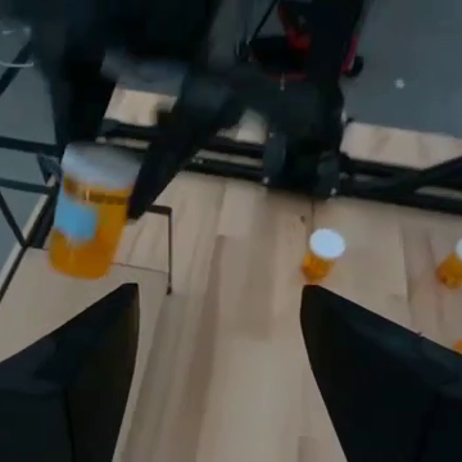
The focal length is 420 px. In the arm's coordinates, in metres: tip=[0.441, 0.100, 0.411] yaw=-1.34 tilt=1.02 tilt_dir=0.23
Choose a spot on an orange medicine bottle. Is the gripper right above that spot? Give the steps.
Orange medicine bottle: pixel (100, 168)
Spot straight below the gripper: below the image
Gap right in the image ≈ -0.055 m
Gap up in the image ≈ 0.105 m
Image right, in the arm's axes = (cos(yaw), sin(yaw)) = (cos(-1.34), sin(-1.34)) = (0.229, -0.973)
Image up, in the arm's axes = (-sin(yaw), cos(yaw)) = (0.973, 0.229)
Move = gap right × image right + gap up × image up = -0.055 × (0.229, -0.973) + 0.105 × (0.973, 0.229) = (0.090, 0.078) m
Target = tip + move = (0.441, 0.100) + (0.090, 0.078) = (0.531, 0.178) m
Length of the move = √(0.090² + 0.078²) = 0.119 m
Lined up (within 0.02 m)? 0.119 ≥ 0.02, so no
